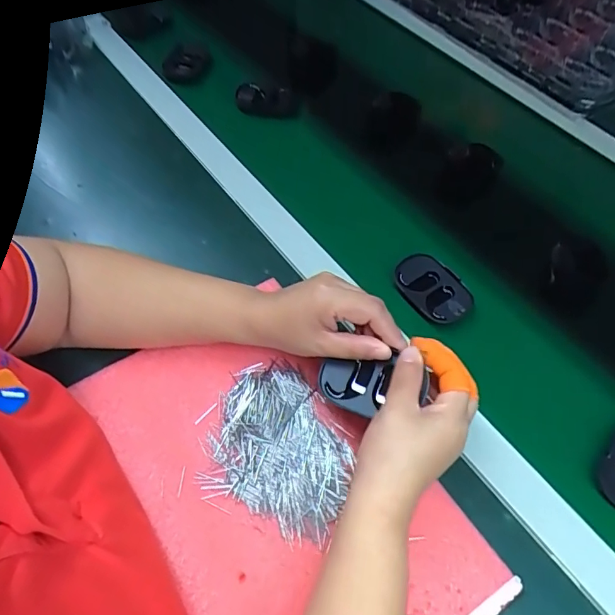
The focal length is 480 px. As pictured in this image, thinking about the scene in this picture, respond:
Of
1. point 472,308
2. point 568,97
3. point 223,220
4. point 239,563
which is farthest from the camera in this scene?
point 568,97

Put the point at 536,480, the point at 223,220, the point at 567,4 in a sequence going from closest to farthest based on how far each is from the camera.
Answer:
the point at 536,480 < the point at 223,220 < the point at 567,4

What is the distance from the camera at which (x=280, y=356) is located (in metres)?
0.455

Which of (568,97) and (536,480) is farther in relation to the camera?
(568,97)

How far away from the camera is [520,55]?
2.516 ft

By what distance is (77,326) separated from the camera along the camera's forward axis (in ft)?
1.416

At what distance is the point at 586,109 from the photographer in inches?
25.96

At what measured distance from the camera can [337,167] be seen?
673 mm

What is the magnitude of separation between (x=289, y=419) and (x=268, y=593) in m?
0.132

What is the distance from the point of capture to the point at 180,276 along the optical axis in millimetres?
429

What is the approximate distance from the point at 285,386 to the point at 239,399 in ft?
0.143

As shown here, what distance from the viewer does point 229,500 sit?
389mm

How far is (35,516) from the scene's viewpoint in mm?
242

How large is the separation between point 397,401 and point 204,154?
0.446 m

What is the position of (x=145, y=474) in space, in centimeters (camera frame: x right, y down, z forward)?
(-13.6, 14.0, 40.0)

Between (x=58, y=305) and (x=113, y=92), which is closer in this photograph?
(x=58, y=305)

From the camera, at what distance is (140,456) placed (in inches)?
16.02

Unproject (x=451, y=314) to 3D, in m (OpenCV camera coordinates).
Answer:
(0.149, 0.008, 0.493)

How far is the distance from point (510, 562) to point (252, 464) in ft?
0.714

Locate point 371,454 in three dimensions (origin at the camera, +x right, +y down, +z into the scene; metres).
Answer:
(0.044, 0.102, 0.330)

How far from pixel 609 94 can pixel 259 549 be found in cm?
74.1

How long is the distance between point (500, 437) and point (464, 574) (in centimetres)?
11.8
